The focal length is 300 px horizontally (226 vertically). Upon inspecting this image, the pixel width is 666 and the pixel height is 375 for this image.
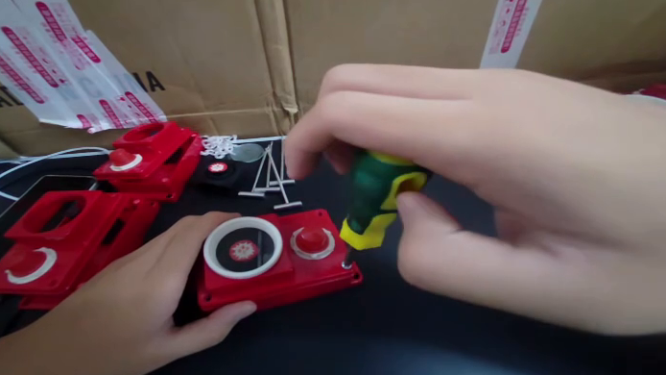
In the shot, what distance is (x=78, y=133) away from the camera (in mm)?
343

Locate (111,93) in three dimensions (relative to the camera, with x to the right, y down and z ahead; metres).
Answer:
(-0.258, -0.142, 0.297)

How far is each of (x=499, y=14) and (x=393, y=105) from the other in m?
0.342

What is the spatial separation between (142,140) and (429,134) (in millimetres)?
337

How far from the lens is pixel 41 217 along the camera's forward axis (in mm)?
242

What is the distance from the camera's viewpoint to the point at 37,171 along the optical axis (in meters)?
0.349

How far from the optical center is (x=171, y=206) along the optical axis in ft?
1.053

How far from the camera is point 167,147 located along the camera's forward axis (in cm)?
31.3

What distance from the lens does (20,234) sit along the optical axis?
22.6 cm

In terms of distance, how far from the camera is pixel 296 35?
28.5cm

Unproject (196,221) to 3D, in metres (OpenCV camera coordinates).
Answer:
(-0.097, 0.031, 0.212)

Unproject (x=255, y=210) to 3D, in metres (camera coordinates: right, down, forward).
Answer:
(-0.086, 0.032, 0.332)

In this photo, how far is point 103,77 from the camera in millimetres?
278

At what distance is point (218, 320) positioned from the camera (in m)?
0.208
